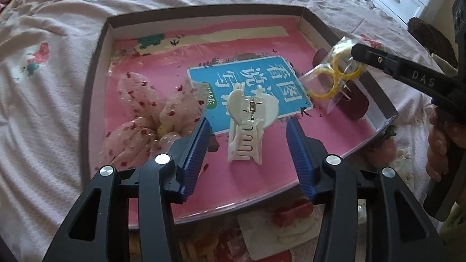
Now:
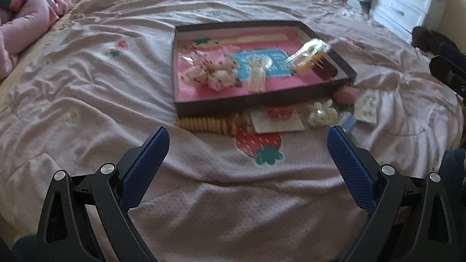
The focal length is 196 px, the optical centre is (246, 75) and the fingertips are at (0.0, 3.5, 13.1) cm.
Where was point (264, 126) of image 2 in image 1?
[264, 245]
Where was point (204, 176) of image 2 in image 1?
out of view
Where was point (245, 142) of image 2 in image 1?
out of view
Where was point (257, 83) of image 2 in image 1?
[247, 148]
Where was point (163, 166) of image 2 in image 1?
out of view
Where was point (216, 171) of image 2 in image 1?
out of view
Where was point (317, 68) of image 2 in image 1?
[342, 100]
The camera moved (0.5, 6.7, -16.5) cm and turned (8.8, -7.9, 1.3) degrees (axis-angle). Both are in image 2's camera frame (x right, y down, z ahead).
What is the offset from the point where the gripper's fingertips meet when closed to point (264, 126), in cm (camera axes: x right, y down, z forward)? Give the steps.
Match in image 1: (264, 245)
Lens distortion: too large to triangulate
Estimated depth ≈ 24.2 cm
Right of the camera ≈ 2.2 cm
Down from the camera ≈ 6.5 cm
Offset = (right, down, depth) − fingertips = (2.2, 6.5, 24.2) − (0.0, 3.5, 13.1) = (2.2, 3.0, 11.1) cm
Between the fingers? no
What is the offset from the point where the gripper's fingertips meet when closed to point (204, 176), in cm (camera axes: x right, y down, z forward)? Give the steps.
Match in image 1: out of view, so can't triangulate
Estimated depth ≈ 17.7 cm
Right of the camera ≈ -4.3 cm
Down from the camera ≈ 10.3 cm
Offset = (right, down, depth) − fingertips = (-4.3, 10.3, 17.7) − (0.0, 3.5, 13.1) = (-4.3, 6.8, 4.6) cm
Between the fingers? no
